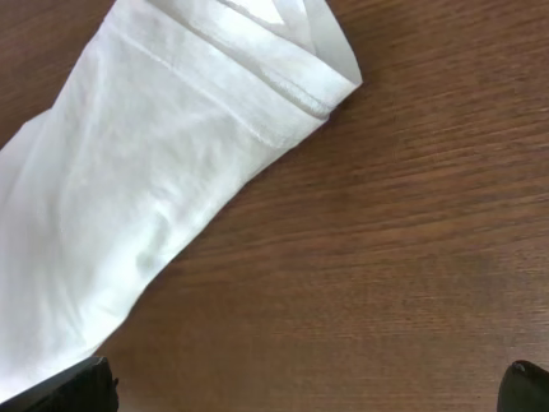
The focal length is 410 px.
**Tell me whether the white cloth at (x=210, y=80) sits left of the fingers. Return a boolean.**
True

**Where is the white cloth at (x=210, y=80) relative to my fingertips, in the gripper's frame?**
Left 4.6 cm / up 5.4 cm / forward 13.1 cm

